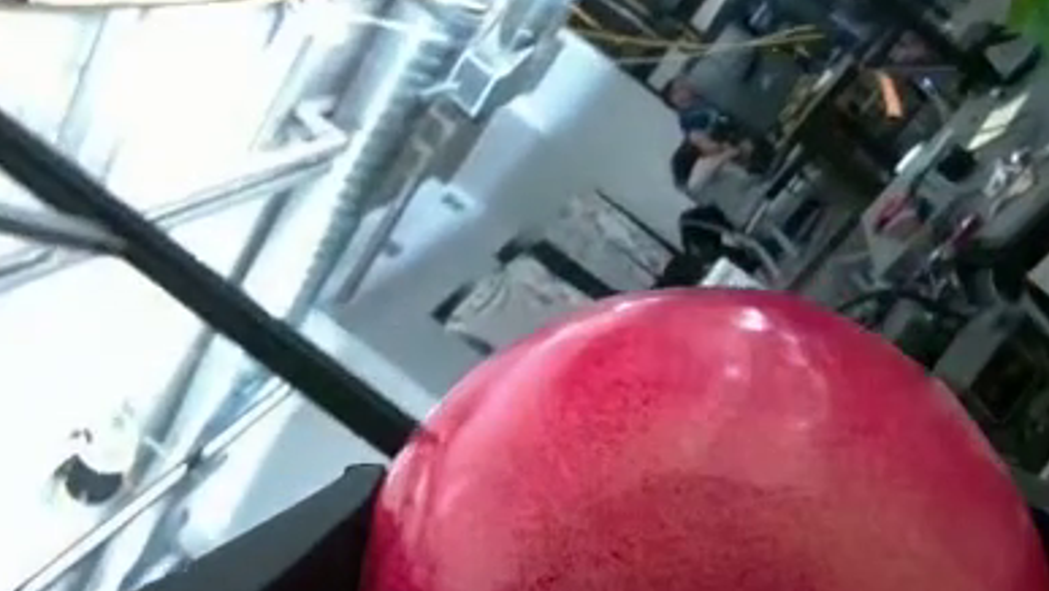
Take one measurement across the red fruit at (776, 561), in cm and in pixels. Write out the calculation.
Real size ~ 6.4 cm
Edges: (367, 561), (1044, 561)
Size in pixels = 1044 - 367 = 677 px
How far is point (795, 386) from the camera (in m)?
0.080
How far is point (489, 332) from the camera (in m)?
5.274
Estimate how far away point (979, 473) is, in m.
0.082
